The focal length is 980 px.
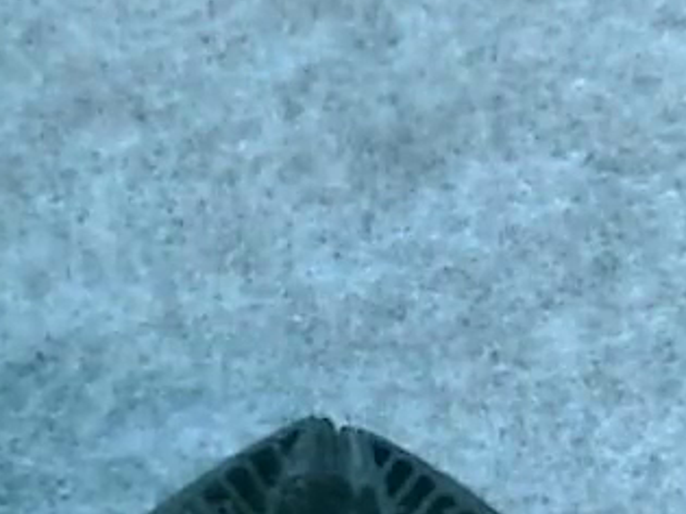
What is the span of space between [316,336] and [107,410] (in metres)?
0.031

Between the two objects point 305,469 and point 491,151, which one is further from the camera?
point 491,151

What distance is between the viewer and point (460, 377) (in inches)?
5.32

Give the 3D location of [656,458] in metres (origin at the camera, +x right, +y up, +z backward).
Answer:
(0.042, -0.027, -0.131)

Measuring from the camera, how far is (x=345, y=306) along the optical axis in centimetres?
13.8

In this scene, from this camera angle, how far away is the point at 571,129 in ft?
0.454

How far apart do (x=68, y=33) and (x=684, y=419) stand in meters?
0.104

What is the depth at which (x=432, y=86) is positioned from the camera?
141 millimetres

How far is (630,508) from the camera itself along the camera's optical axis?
13.0cm

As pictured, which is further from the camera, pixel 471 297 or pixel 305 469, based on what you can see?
pixel 471 297

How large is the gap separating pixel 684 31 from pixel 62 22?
0.297ft

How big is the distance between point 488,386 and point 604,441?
1.7cm

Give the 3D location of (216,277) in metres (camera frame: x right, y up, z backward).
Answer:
(-0.018, -0.003, -0.140)

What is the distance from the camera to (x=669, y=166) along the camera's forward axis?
13.6cm

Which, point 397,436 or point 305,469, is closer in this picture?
point 305,469

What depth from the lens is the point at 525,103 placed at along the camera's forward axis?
140mm

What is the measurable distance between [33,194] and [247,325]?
0.036 meters

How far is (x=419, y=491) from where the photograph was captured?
11.1cm

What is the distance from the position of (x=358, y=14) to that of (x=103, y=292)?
0.178 feet

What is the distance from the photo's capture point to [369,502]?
0.110 metres

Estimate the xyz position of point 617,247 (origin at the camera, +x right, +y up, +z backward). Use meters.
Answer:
(0.038, 0.001, -0.136)
